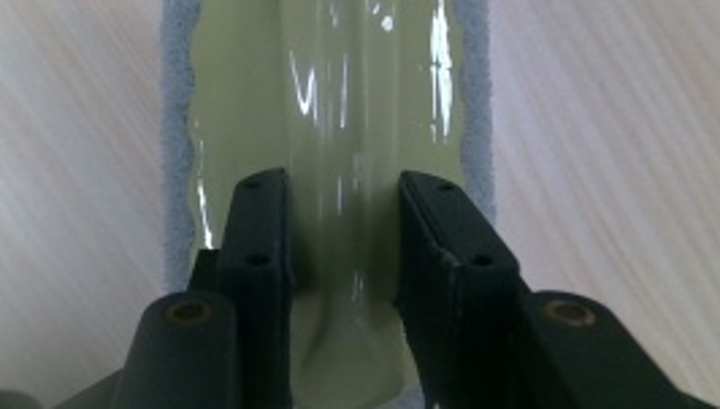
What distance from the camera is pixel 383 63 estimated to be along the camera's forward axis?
0.10 metres

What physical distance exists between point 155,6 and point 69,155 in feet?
0.21

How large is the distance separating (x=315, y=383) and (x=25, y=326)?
17.6cm

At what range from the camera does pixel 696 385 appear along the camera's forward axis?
0.895 ft

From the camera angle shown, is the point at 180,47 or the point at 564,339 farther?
the point at 180,47

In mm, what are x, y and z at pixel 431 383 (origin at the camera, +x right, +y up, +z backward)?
(10, -26, -88)

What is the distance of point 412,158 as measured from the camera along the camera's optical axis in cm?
11.9

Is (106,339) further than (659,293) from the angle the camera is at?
No

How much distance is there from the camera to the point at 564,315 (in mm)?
74

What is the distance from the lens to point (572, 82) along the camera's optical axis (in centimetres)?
23.2

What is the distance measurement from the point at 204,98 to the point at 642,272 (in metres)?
0.21

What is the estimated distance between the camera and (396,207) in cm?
10.5

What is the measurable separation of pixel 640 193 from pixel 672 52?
0.06 metres

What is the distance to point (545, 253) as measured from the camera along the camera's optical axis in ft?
0.82

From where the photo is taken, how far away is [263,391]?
3.11 inches

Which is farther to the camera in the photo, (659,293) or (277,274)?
(659,293)

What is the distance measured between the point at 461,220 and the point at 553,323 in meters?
0.02

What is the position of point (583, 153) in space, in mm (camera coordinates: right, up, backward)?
(86, 20, -240)

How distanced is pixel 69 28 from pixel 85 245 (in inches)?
3.28

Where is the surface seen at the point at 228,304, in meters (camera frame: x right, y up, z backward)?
(-0.016, -0.012, -0.072)

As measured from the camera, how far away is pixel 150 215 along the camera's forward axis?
0.22 metres

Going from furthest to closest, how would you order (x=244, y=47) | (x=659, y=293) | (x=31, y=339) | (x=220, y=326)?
1. (x=659, y=293)
2. (x=31, y=339)
3. (x=244, y=47)
4. (x=220, y=326)

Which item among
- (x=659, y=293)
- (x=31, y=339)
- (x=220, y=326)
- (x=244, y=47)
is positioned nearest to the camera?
(x=220, y=326)
